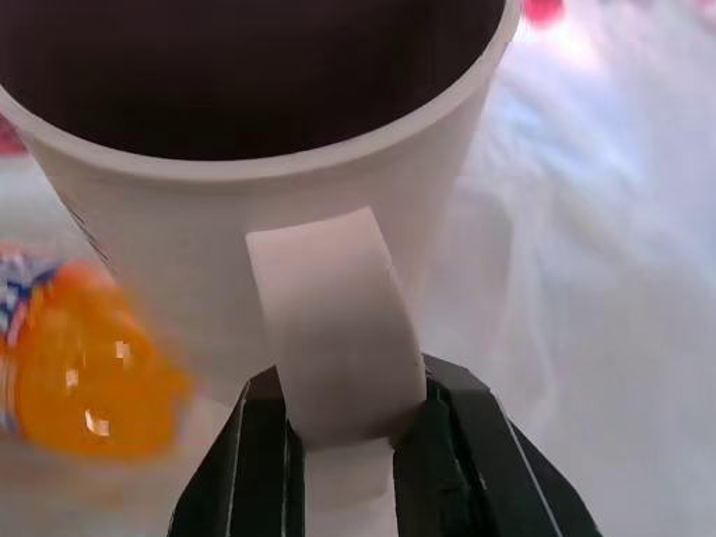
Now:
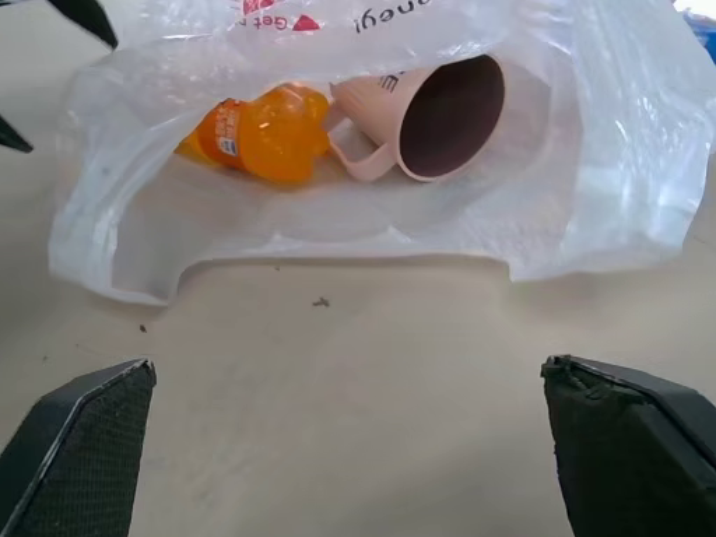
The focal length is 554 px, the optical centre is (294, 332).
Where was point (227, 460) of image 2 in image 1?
out of view
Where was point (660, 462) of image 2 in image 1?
on the gripper
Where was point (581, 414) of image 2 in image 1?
on the gripper
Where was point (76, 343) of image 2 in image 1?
out of view
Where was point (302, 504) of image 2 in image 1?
out of view
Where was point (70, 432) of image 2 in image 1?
on the gripper
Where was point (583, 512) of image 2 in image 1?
on the gripper
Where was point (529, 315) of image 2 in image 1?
out of view
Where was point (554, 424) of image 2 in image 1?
on the gripper
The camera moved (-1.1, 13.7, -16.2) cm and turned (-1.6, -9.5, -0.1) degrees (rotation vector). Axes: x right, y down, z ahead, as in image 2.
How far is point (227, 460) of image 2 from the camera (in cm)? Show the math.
In image 1: out of view, so can't triangulate
Estimated depth ≈ 21.8 cm
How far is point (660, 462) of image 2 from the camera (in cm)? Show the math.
In image 1: it moves with the camera, so can't triangulate
Estimated depth ≈ 6.7 cm
